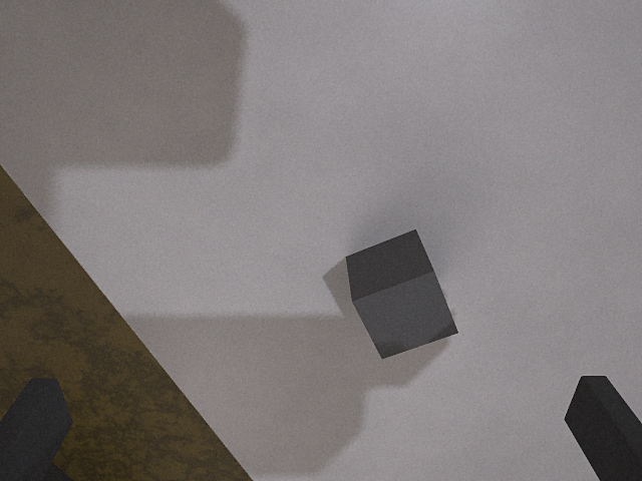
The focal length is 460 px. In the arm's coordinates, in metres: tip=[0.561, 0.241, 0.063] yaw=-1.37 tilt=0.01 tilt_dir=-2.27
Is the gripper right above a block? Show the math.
Block: at (398, 295)
Where the gripper would land: (316, 248)
Offset right in the picture ≈ 0.022 m
Offset up in the picture ≈ -0.001 m
Picture right, in the arm's axes = (cos(yaw), sin(yaw)) = (cos(-1.37), sin(-1.37)) = (0.199, -0.980)
Picture up, in the arm's axes = (-sin(yaw), cos(yaw)) = (0.980, 0.199)
Move = offset right × picture right + offset up × picture up = 0.022 × (0.199, -0.980) + (-0.001) × (0.980, 0.199) = (0.003, -0.022) m
New position = tip + move = (0.561, 0.241) + (0.003, -0.022) = (0.564, 0.219) m
Distance to move = √(0.003² + (-0.022)²) = 0.022 m
Lined up (within 0.02 m)? 0.022 ≥ 0.02, so no
